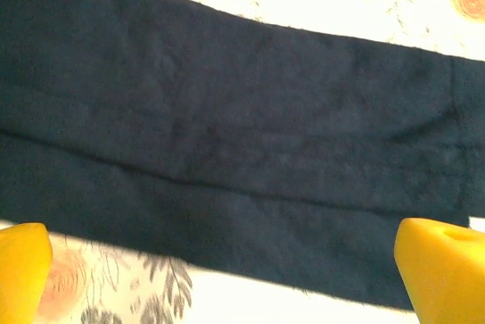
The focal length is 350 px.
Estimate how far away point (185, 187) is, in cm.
20.7
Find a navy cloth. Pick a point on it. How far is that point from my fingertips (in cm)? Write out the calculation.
Where the fingertips would meet: pixel (222, 237), depth: about 9.4 cm
Navy cloth: pixel (156, 123), depth: about 22.5 cm
Ahead = object depth - fingertip depth = 22.5 - 9.4 = 13.1 cm
Right of the fingertips: about -4.0 cm
Down from the fingertips: about -2.6 cm
Total distance = sqrt(ahead^2 + right^2 + down^2) = sqrt(13.1^2 + (-4.0)^2 + (-2.6)^2) = 13.9 cm
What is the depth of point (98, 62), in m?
0.239
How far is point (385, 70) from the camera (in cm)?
24.3
